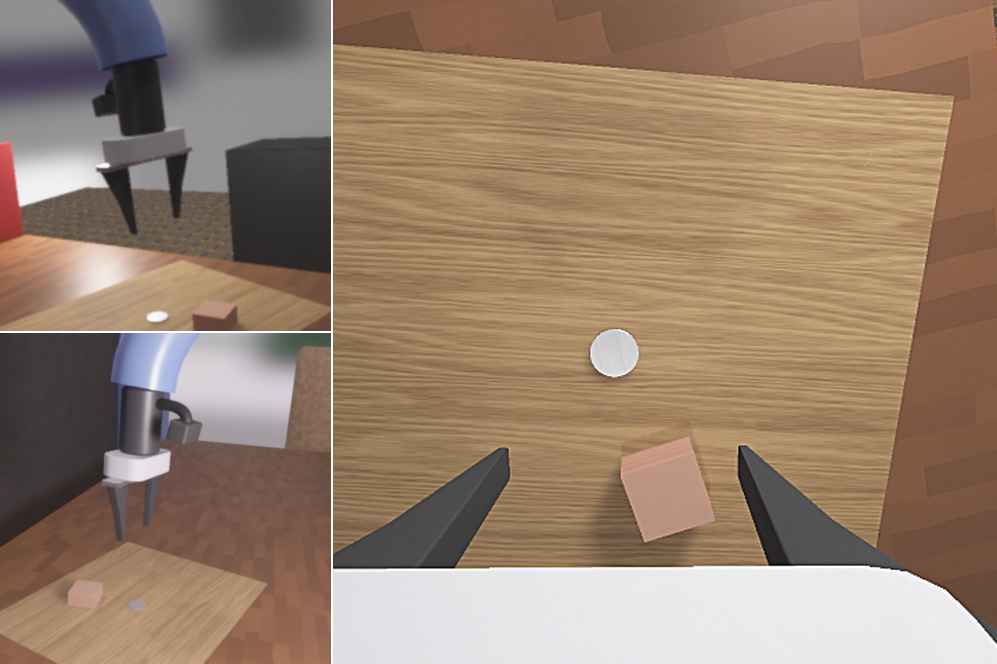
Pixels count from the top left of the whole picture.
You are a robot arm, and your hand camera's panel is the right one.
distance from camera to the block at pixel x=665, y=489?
24.3 centimeters
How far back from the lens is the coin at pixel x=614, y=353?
24.7 centimeters
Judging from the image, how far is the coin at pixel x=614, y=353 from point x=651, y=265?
4.7 centimeters
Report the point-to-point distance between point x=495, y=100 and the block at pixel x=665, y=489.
20.0 centimeters
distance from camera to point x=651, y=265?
24.2 centimeters
